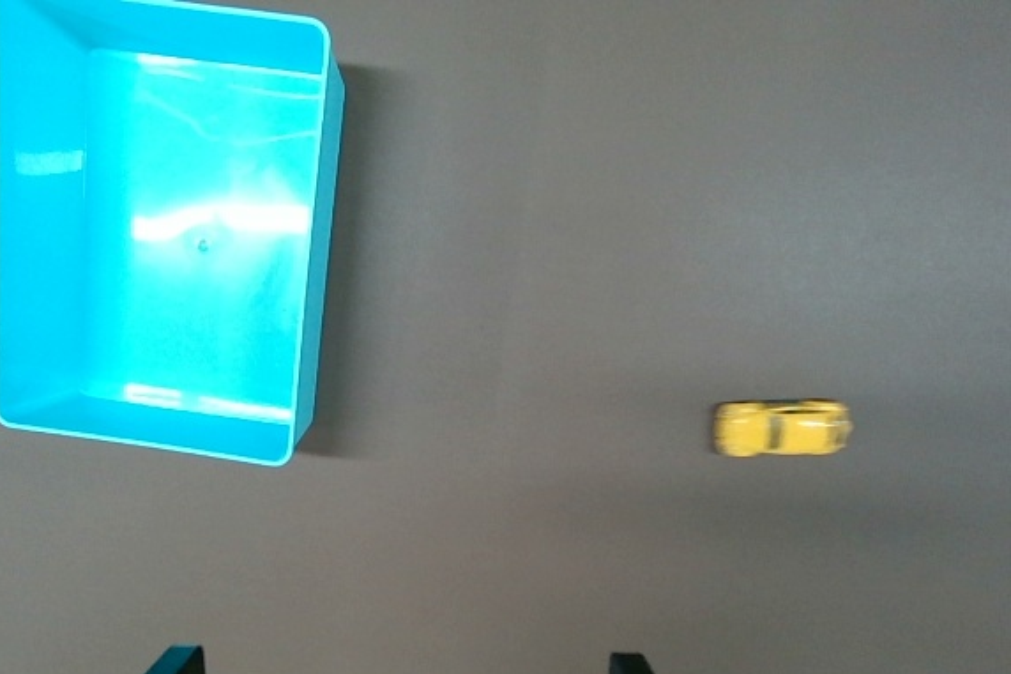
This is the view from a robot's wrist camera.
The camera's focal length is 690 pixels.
A gripper closing on the car needs an opening of about 0.045 m.
